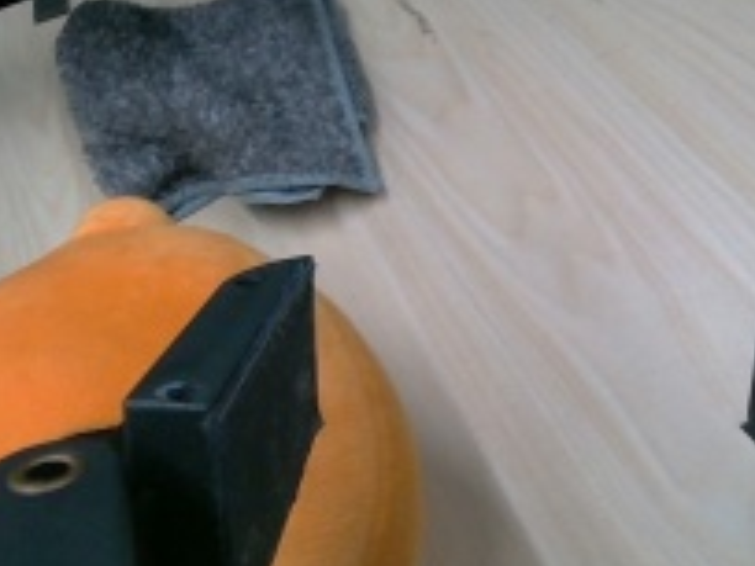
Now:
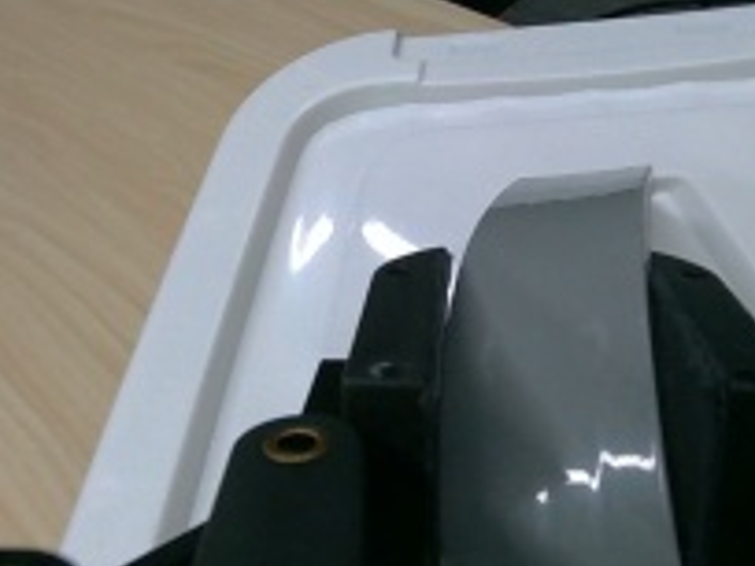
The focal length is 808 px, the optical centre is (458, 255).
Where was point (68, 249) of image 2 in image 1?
[732, 49]
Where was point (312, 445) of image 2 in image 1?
on the gripper
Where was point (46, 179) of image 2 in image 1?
out of view
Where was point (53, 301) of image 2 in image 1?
[724, 90]
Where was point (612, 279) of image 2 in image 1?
out of view
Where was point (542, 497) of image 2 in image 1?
out of view
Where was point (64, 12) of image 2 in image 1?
out of view
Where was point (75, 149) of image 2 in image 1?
out of view
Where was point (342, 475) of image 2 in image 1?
on the gripper
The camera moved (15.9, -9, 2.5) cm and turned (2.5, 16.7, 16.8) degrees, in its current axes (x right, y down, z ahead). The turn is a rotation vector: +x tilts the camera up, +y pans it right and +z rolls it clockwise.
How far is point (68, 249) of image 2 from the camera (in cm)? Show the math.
In image 1: (732, 49)
Lens distortion: small
With the camera's turn undone = (732, 49) rotated by (-2.5, -16.7, -16.8) degrees = (427, 61)
Parallax in x = 427 - 68 = 359 px
Pixels from centre = 427 - 458 = -31 px
Depth = (focal length * move right - pixels from centre * move ahead) / parallax = (808 * 15.9 - (-31) * 2.5) / 359 = (12847.2 - (-77.5)) / 359 = 12924.7 / 359 = 36.0 cm
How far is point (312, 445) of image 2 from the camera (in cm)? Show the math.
In image 1: it moves with the camera, so can't triangulate
Depth by eye ≈ 6.9 cm
